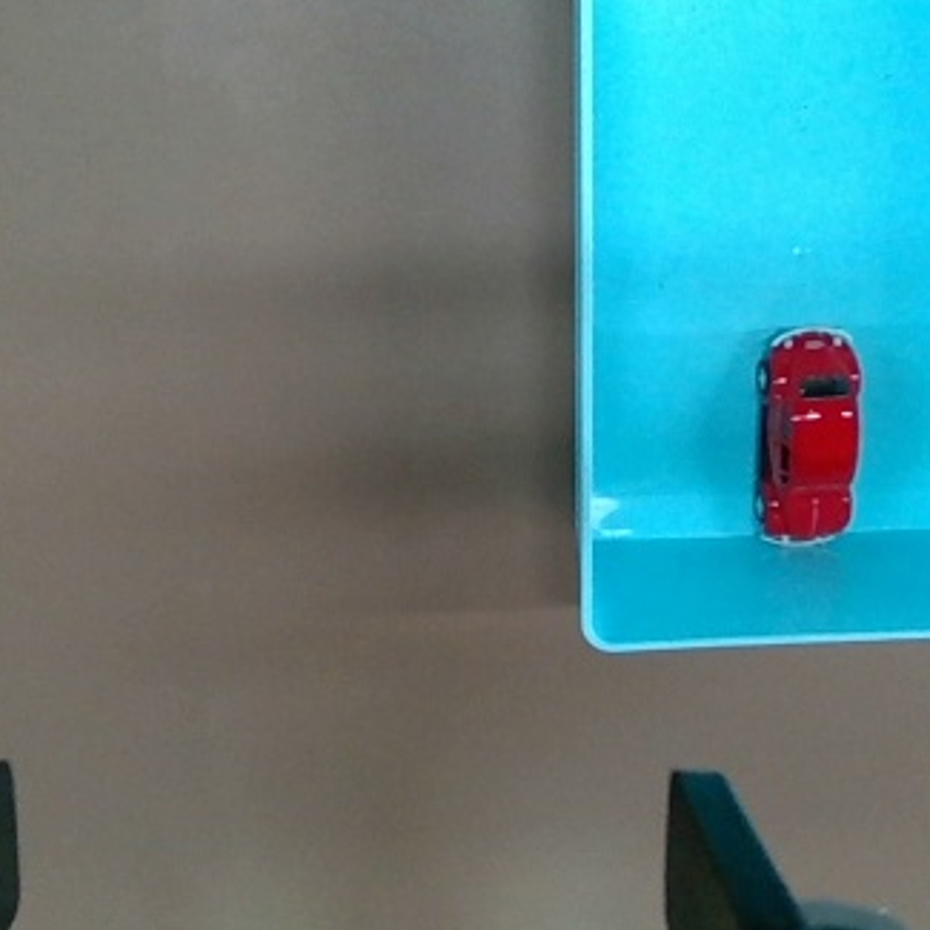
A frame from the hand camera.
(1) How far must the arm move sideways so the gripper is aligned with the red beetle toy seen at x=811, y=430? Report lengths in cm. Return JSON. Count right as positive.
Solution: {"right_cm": 20.1}
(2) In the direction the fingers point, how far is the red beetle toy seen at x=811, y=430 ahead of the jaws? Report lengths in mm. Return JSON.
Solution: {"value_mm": 371}
